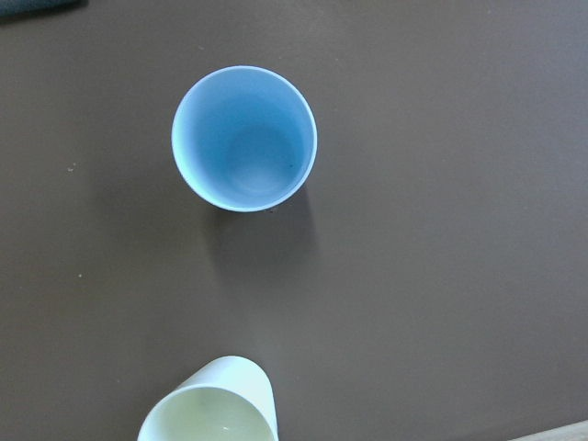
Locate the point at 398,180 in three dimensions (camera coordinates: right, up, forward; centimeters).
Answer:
(7.4, 2.8, 30.4)

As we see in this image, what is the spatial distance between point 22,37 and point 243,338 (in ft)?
0.897

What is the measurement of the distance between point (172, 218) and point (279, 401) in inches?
6.03

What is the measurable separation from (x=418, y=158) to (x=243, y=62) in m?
0.143

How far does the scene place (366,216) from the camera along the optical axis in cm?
30.4

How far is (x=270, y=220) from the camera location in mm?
306

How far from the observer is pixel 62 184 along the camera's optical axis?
30.9cm

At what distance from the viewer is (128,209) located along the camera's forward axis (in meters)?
0.308

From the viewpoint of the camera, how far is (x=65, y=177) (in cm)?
30.9

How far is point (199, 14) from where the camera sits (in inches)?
12.10

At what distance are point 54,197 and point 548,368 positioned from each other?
37.5 cm

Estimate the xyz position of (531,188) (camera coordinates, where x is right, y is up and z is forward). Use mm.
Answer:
(168, 22, 302)

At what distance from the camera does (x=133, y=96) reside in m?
0.308

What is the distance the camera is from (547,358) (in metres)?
0.301

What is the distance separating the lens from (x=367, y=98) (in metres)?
0.304

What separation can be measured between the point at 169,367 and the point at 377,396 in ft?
0.494

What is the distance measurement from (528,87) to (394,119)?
3.85 inches

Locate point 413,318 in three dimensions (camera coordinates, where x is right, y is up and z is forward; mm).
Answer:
(85, -71, 303)
